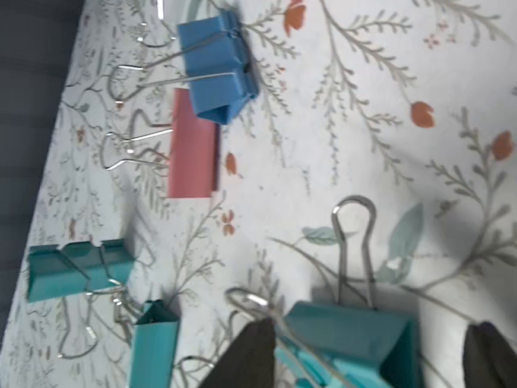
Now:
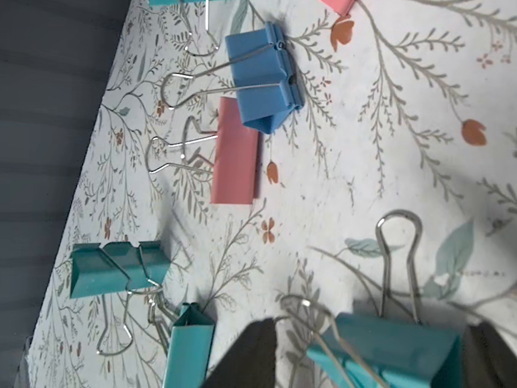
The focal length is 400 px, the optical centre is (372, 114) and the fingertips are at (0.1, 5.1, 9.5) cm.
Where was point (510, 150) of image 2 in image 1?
[456, 130]
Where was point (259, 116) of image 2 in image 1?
[213, 106]
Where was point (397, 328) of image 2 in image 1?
[354, 315]
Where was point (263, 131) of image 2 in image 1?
[219, 122]
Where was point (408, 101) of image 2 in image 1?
[359, 86]
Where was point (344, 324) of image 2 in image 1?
[304, 313]
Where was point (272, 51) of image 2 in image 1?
[225, 39]
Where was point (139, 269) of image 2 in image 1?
[100, 269]
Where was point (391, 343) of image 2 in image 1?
[348, 330]
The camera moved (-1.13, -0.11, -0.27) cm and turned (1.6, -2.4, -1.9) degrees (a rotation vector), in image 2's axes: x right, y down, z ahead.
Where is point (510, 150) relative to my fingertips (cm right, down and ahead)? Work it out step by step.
In image 1: (456, 130)
Lens distortion: small
With the camera's turn undone = (456, 130) rotated by (-1.6, 2.4, 1.9) degrees = (473, 145)
Shift in x = 473 - 510 = -37 px
Pixels from centre = 473 - 372 = 101 px
Depth = (focal length * move right - pixels from centre * move ahead) / shift = (400 * (-1.13) - 101 * (-0.27)) / (-37) = (-452 - (-27.27)) / (-37) = -424.73 / (-37) = 11.5 cm
Right of the camera = (x - centre x) * depth / focal length = (510 - 372) * 11.5 / 400 = 4.0 cm
Down from the camera = (y - centre y) * depth / focal length = (150 - 114) * 11.5 / 400 = 1.0 cm
Offset = (right, down, depth) - fingertips = (4.0, 1.0, 11.5) - (0.1, 5.1, 9.5) = (3.9, -4.1, 2.0) cm
Would closing now pinch that exact spot? no
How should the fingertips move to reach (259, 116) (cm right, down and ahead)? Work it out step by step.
In image 1: (213, 106)
Lens distortion: small
With the camera's turn undone = (213, 106) rotated by (-1.6, 2.4, 1.9) degrees = (232, 112)
Shift in x = 232 - 259 = -27 px
Pixels from centre = 232 - 372 = -140 px
Depth = (focal length * move right - pixels from centre * move ahead) / shift = (400 * (-1.13) - (-140) * (-0.27)) / (-27) = (-452 - 37.8) / (-27) = -489.8 / (-27) = 18.1 cm
Right of the camera = (x - centre x) * depth / focal length = (259 - 372) * 18.1 / 400 = -5.1 cm
Down from the camera = (y - centre y) * depth / focal length = (116 - 114) * 18.1 / 400 = 0.1 cm
Offset = (right, down, depth) - fingertips = (-5.1, 0.1, 18.1) - (0.1, 5.1, 9.5) = (-5.2, -5.0, 8.6) cm
Would closing now pinch that exact spot? no
